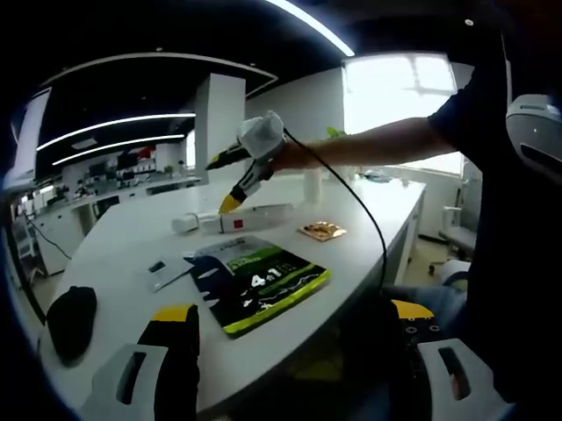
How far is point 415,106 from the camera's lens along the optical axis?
1656 mm

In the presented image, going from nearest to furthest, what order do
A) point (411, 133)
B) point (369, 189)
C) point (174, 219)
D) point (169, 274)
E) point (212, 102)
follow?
point (169, 274)
point (411, 133)
point (174, 219)
point (369, 189)
point (212, 102)

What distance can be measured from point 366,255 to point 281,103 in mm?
3517

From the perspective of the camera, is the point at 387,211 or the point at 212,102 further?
the point at 212,102

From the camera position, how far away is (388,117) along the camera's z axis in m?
1.965

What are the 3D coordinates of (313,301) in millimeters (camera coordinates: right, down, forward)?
(21, 69, 150)

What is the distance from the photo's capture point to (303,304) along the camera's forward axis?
14.6 cm

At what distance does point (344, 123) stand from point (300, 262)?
270.6 cm

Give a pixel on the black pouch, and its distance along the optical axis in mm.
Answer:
(259,284), 168 mm

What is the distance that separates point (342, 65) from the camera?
6.703 ft

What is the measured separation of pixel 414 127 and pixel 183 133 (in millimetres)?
6053

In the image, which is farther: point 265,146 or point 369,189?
point 369,189

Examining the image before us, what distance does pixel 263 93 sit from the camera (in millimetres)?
3138

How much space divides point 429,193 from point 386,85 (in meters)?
1.580

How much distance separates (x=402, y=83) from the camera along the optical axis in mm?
1638

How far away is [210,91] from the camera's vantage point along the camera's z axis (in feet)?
7.333

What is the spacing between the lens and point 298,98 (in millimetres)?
2704

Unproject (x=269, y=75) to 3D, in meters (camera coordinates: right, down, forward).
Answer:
(-0.373, -2.631, 2.600)
